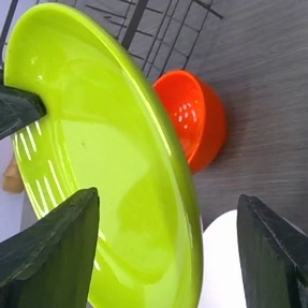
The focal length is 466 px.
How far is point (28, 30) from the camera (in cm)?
20.4
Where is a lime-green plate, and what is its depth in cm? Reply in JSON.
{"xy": [104, 166], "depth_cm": 22.6}
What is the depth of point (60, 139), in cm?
24.5
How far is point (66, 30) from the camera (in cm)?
18.9
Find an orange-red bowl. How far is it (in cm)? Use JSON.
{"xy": [194, 115], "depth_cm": 46.8}
